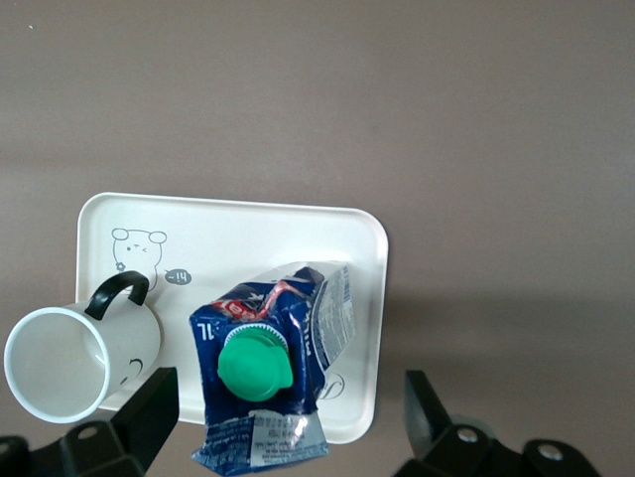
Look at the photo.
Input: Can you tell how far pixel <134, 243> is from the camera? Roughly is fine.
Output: 38 cm
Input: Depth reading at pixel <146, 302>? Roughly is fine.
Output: 39 cm
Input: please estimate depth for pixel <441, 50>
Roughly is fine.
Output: 34 cm
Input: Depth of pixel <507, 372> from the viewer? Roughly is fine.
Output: 34 cm
